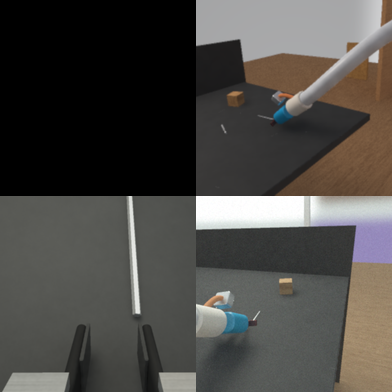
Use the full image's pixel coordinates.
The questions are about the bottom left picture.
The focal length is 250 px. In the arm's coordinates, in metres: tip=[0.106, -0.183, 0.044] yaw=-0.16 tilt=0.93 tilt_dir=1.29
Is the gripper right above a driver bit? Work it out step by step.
Driver bit: pixel (133, 256)
Where the gripper would land if lowered straight down: (110, 345)
Offset right in the picture ≈ 0.010 m
Offset up in the picture ≈ 0.043 m
Picture right, in the arm's axes = (cos(yaw), sin(yaw)) = (cos(-0.16), sin(-0.16)) = (0.987, -0.159)
Picture up, in the arm's axes = (-sin(yaw), cos(yaw)) = (0.159, 0.987)
Move = offset right × picture right + offset up × picture up = 0.010 × (0.987, -0.159) + 0.043 × (0.159, 0.987) = (0.017, 0.041) m
New position = tip + move = (0.106, -0.183) + (0.017, 0.041) = (0.123, -0.142) m
Distance to move = √(0.017² + 0.041²) = 0.044 m
Lined up (within 0.02 m)? 0.044 ≥ 0.02, so no
